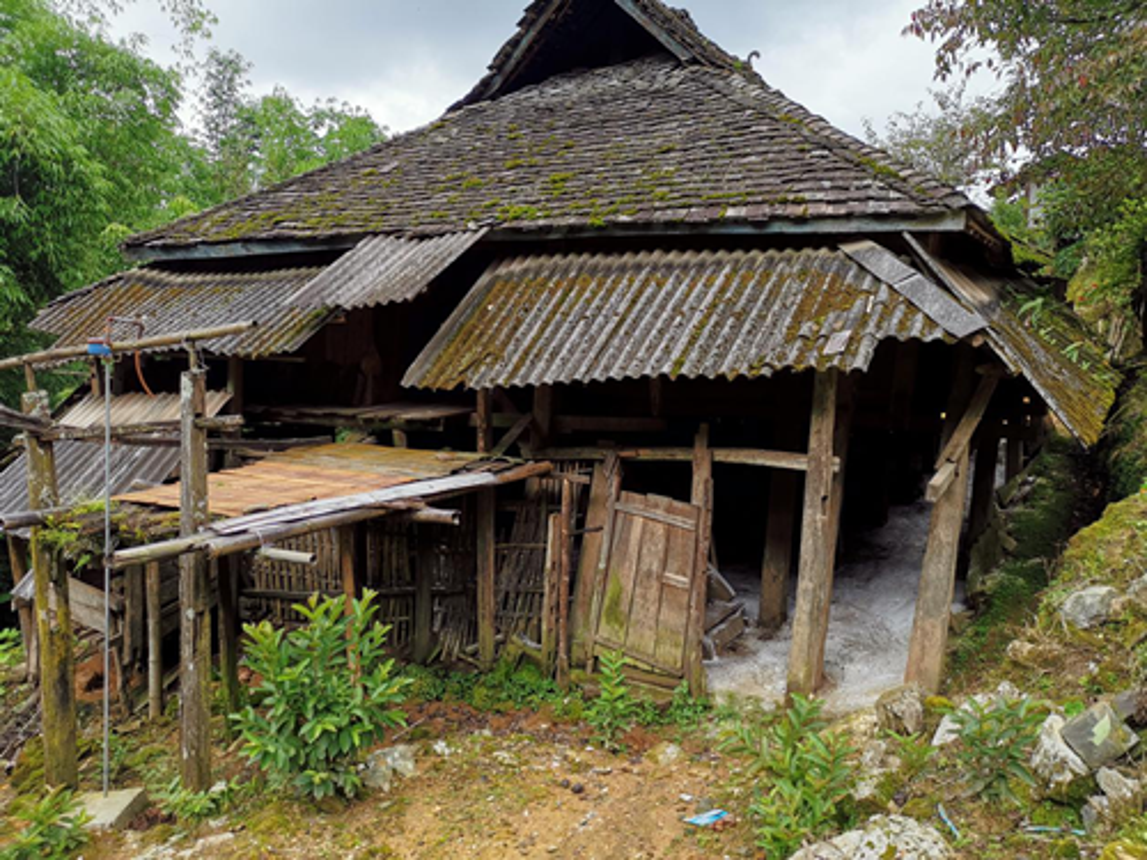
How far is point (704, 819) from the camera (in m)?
4.844
